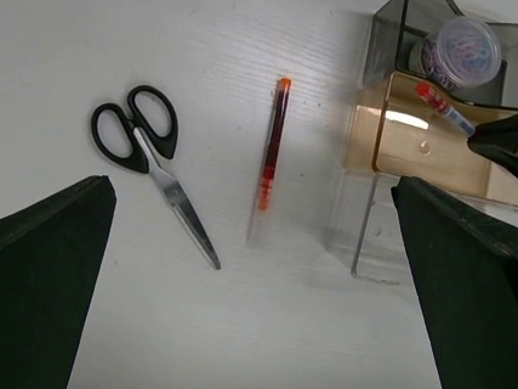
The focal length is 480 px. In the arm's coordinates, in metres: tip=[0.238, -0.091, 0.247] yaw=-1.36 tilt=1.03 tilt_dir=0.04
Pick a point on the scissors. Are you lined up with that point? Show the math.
Scissors: pixel (158, 176)
Where the gripper would land if it went straight down: (186, 188)
Error right in the image ≈ -0.022 m
Error up in the image ≈ 0.009 m
Image right, in the arm's axes = (cos(yaw), sin(yaw)) = (cos(-1.36), sin(-1.36)) = (0.209, -0.978)
Image up, in the arm's axes = (-sin(yaw), cos(yaw)) = (0.978, 0.209)
Move = error right · image right + error up · image up = -0.022 · (0.209, -0.978) + 0.009 · (0.978, 0.209) = (0.004, 0.023) m
New position = tip + move = (0.238, -0.091) + (0.004, 0.023) = (0.242, -0.068) m
Length of the move = √(0.004² + 0.023²) = 0.023 m
Lined up (within 0.02 m)? 0.023 ≥ 0.02, so no
